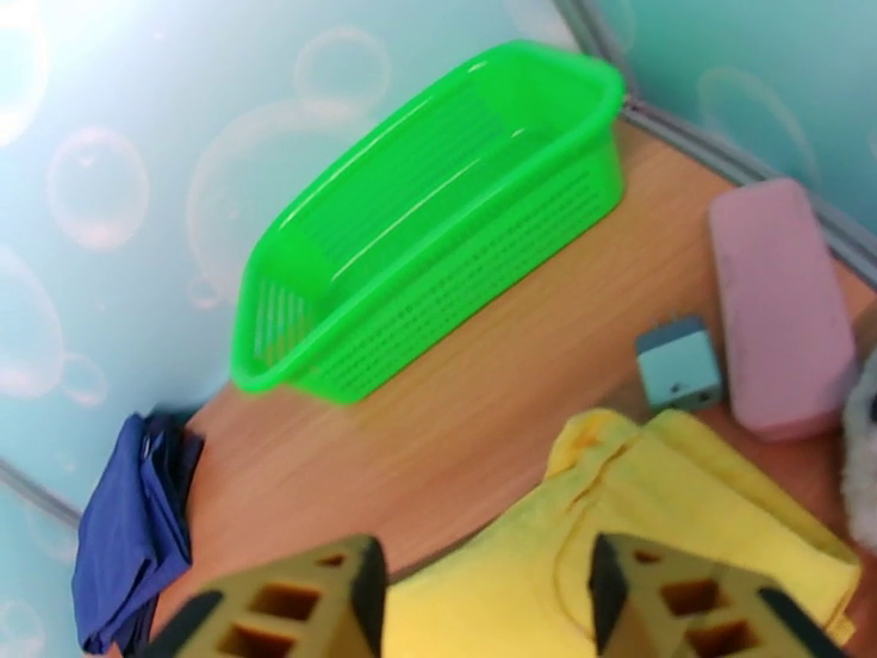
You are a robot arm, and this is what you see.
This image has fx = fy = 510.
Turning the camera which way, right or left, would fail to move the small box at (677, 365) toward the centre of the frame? left
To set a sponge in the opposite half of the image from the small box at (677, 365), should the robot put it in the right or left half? left
